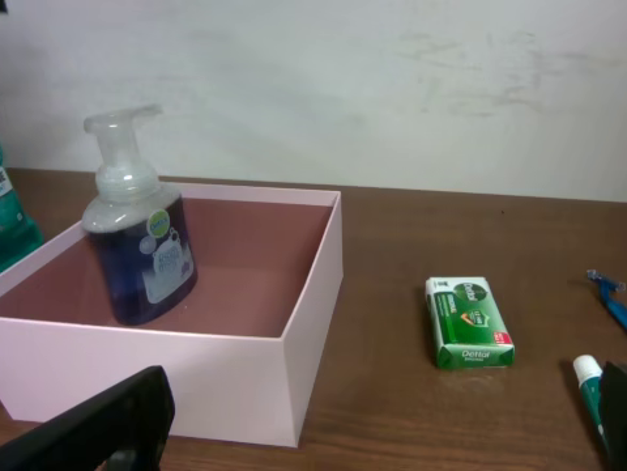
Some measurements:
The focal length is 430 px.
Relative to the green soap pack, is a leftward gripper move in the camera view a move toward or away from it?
Away from.
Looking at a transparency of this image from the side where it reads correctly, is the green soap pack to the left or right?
Right.
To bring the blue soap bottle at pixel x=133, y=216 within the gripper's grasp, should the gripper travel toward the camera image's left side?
Yes.
